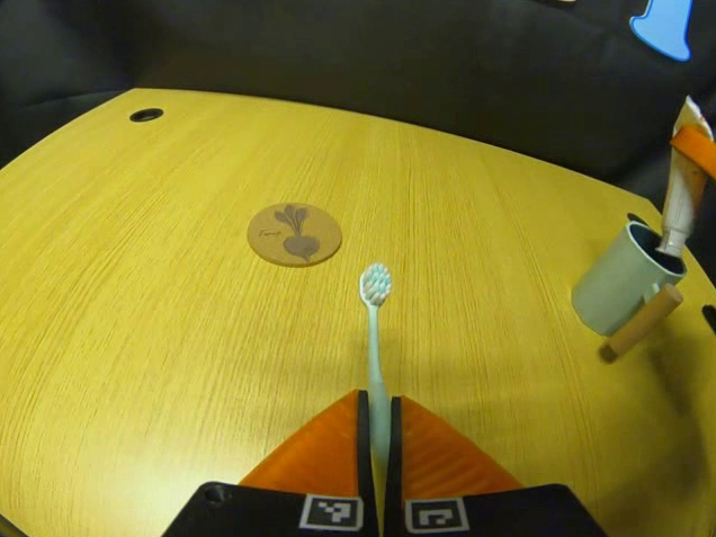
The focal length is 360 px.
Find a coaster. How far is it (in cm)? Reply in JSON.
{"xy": [294, 234], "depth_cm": 30.8}
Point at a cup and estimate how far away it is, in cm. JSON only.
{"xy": [625, 279], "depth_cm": 25.8}
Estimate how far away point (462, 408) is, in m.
0.219
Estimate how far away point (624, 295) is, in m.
0.262
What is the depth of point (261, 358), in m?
0.216
